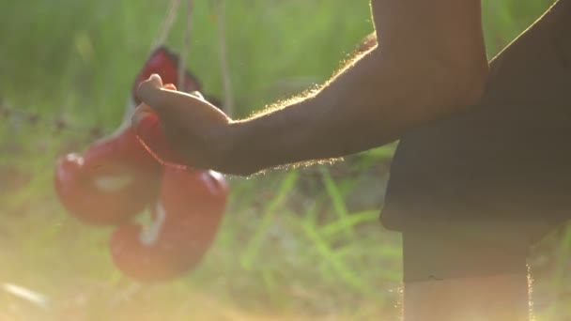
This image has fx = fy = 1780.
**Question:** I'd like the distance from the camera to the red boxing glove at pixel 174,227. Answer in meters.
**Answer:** 2.61

